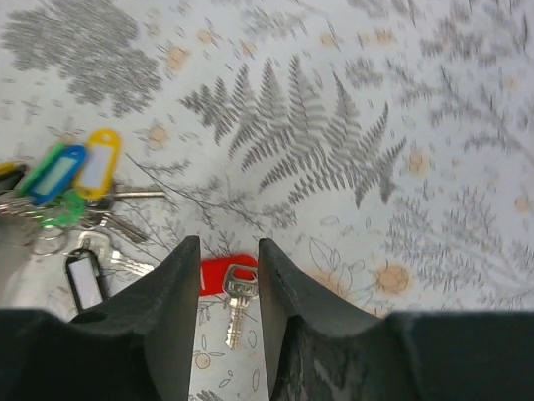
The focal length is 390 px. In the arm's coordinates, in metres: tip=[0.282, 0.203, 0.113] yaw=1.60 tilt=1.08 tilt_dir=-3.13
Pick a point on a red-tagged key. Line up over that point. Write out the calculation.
Red-tagged key: at (212, 268)
Spot straight below the gripper: (225, 260)
Offset right in the image ≈ -0.008 m
Offset up in the image ≈ -0.006 m
Image right, in the arm's axes = (cos(yaw), sin(yaw)) = (cos(1.60), sin(1.60)) = (-0.029, 1.000)
Image up, in the arm's axes = (-sin(yaw), cos(yaw)) = (-1.000, -0.029)
Move = offset right × image right + offset up × image up = -0.008 × (-0.029, 1.000) + (-0.006) × (-1.000, -0.029) = (0.006, -0.008) m
Target = tip + move = (0.282, 0.203) + (0.006, -0.008) = (0.288, 0.195) m
Distance to move = √(0.006² + (-0.008)²) = 0.010 m
Lined up before moving (within 0.02 m)? 0.010 < 0.02, so yes
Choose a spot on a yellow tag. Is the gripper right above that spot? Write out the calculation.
Yellow tag: at (93, 182)
Spot straight below the gripper: (225, 260)
Offset right in the image ≈ -0.086 m
Offset up in the image ≈ 0.050 m
Image right, in the arm's axes = (cos(yaw), sin(yaw)) = (cos(1.60), sin(1.60)) = (-0.029, 1.000)
Image up, in the arm's axes = (-sin(yaw), cos(yaw)) = (-1.000, -0.029)
Move = offset right × image right + offset up × image up = -0.086 × (-0.029, 1.000) + 0.050 × (-1.000, -0.029) = (-0.048, -0.087) m
Target = tip + move = (0.282, 0.203) + (-0.048, -0.087) = (0.234, 0.116) m
Distance to move = √((-0.048)² + (-0.087)²) = 0.099 m
Lined up (within 0.02 m)? 0.099 ≥ 0.02, so no
